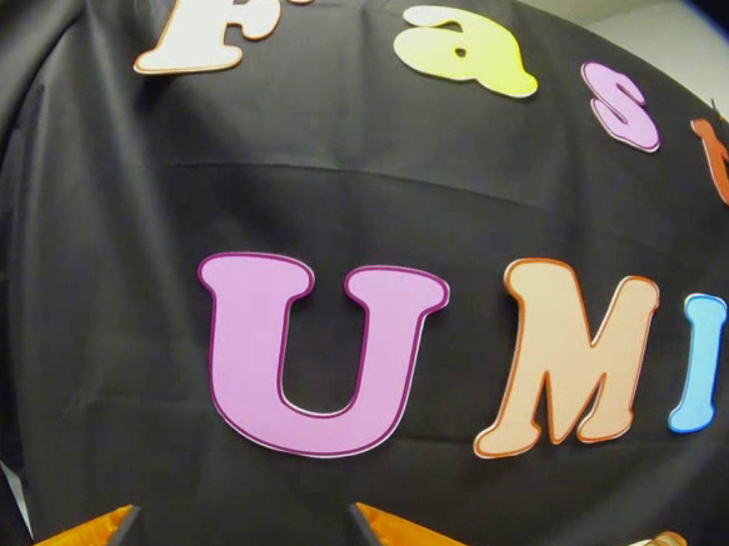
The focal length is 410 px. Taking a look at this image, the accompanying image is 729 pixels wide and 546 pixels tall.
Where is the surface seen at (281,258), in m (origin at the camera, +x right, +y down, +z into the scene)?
(-0.097, -0.021, 0.471)

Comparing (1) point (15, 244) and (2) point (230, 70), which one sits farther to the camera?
(2) point (230, 70)

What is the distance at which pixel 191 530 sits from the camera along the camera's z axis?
0.399 metres

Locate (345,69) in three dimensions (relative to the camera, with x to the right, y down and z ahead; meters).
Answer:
(-0.003, -0.329, 0.505)

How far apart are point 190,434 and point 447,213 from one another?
0.449 meters

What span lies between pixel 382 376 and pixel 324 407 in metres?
0.084

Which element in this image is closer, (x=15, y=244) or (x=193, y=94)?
(x=15, y=244)

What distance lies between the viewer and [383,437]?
0.459m

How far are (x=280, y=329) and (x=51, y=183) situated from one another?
376mm

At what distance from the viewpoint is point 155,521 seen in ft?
1.269

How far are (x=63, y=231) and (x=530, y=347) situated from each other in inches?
24.41

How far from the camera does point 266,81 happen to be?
0.494m

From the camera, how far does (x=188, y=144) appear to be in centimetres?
47.2

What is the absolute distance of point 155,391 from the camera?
0.424 meters

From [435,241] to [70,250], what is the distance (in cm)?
45.7

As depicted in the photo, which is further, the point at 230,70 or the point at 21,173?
the point at 230,70

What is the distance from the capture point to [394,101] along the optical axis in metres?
0.503

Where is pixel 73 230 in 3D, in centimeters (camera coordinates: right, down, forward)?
(-36.0, -7.6, 40.8)

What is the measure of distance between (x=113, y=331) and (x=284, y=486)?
32.1 centimetres

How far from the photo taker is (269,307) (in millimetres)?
464

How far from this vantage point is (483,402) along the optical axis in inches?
18.79
